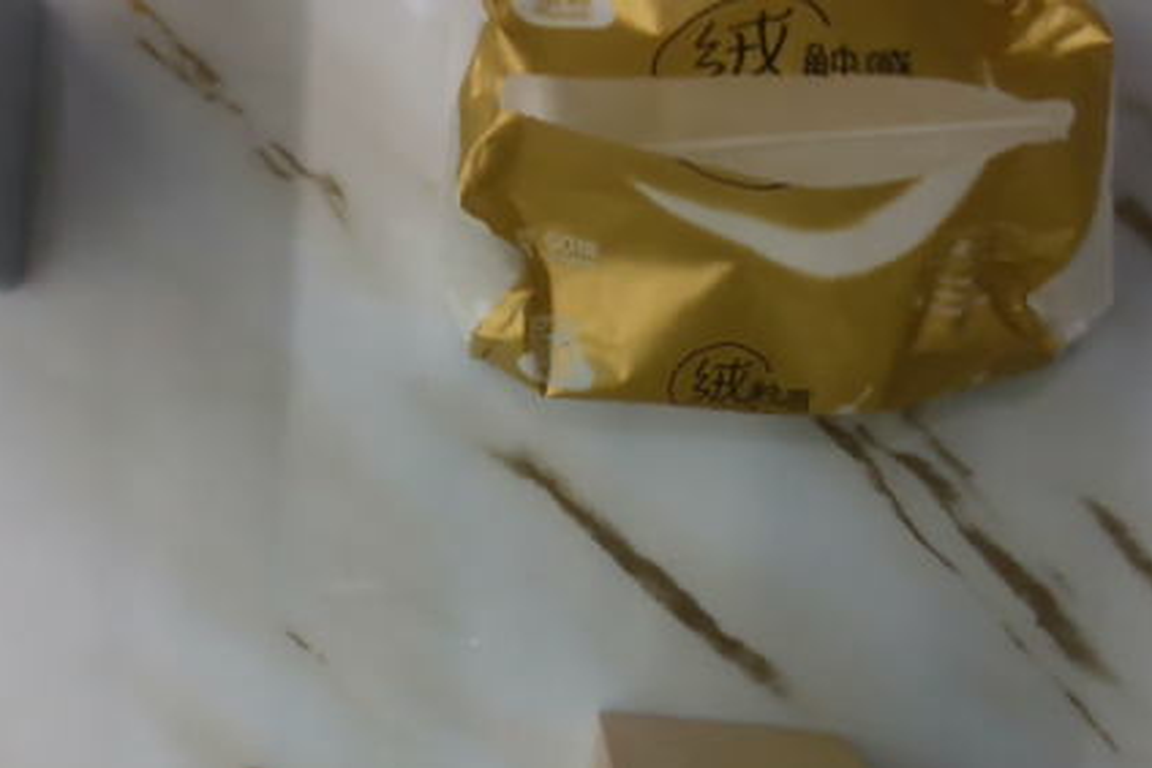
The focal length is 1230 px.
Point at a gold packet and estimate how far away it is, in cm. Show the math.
Pixel: (785, 181)
Opposite edges: (461, 206), (1109, 206)
Apparent size = 1109 - 461 = 648 px
Real size ≈ 12.8 cm
Depth = focal length · real size / apparent size = 1230 · 12.8 / 648 = 24.3 cm
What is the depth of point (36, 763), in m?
0.293
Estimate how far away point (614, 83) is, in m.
0.224
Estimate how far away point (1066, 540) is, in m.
0.294
